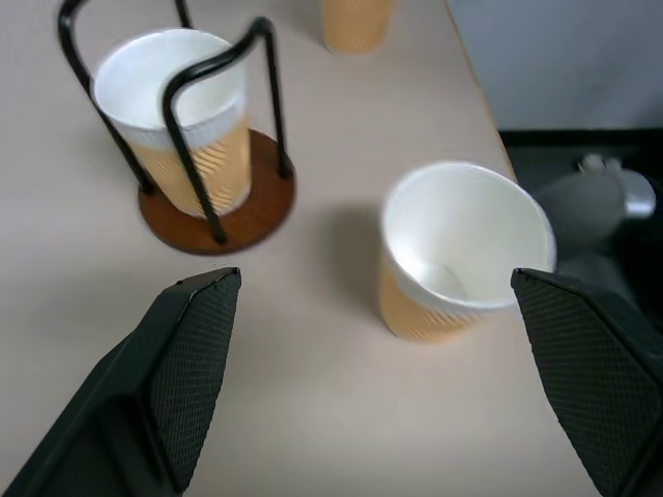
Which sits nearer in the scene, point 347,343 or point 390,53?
point 347,343

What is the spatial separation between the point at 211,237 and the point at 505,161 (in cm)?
22.1

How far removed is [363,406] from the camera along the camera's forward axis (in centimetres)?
22.5

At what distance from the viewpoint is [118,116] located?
0.672 feet

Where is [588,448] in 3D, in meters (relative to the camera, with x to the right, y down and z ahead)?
(0.047, 0.037, 0.074)

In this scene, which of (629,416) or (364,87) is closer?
(629,416)

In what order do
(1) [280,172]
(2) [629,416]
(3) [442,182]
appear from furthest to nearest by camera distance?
(1) [280,172], (3) [442,182], (2) [629,416]

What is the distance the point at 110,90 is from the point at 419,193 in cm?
16.4

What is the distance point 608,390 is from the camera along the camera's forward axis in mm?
68

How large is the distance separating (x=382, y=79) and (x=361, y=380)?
24.9 centimetres

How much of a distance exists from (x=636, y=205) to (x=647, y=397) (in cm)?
42.2

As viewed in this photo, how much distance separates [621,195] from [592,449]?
1.378ft

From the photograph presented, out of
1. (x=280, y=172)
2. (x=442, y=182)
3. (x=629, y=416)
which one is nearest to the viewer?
(x=629, y=416)

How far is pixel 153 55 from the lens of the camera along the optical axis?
22.0 centimetres

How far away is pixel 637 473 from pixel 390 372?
17.6 cm

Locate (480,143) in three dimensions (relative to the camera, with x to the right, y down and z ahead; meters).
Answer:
(0.115, -0.083, 0.316)

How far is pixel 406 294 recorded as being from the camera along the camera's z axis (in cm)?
18.7

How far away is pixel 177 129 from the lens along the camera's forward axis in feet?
0.586

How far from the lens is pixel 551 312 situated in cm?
8.6

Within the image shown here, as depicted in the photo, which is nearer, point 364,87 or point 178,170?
point 178,170

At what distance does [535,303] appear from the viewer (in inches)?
3.73

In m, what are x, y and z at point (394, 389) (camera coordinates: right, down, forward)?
(0.035, 0.079, 0.230)

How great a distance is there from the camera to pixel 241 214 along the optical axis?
0.268m
